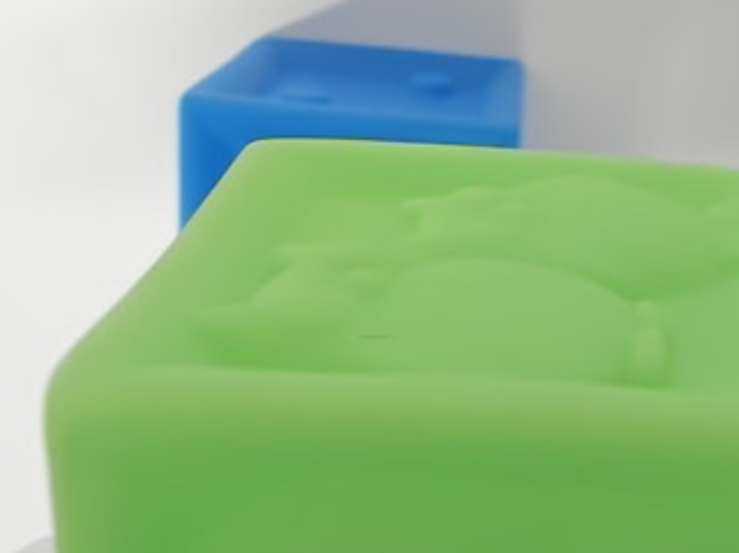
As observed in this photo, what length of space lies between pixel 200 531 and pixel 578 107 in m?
0.165

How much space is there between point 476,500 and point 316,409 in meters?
0.012

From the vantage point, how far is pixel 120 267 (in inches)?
9.94

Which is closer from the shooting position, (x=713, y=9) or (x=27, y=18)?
(x=713, y=9)

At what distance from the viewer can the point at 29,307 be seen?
259mm

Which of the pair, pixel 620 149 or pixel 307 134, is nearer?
pixel 307 134

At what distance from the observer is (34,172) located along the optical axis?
247mm

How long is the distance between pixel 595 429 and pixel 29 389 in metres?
0.217

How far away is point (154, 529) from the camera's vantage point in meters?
0.076

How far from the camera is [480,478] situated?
0.234ft

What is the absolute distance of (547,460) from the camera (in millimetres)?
70

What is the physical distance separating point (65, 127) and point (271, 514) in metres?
0.183

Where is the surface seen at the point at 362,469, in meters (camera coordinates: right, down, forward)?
(0.000, 0.012, 0.072)

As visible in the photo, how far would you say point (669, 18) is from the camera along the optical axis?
214 millimetres

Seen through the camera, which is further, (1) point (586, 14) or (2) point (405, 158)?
(1) point (586, 14)

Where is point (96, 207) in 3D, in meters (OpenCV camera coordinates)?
(-0.057, -0.015, 0.248)

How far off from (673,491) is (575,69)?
6.35 inches

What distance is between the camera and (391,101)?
19.8 centimetres

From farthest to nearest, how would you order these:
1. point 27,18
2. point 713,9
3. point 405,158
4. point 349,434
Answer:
1. point 27,18
2. point 713,9
3. point 405,158
4. point 349,434

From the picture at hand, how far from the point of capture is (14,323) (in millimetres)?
261

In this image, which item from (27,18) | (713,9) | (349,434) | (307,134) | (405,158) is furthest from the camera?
(27,18)

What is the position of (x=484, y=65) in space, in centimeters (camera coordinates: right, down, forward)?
(2.2, -4.1, 21.8)
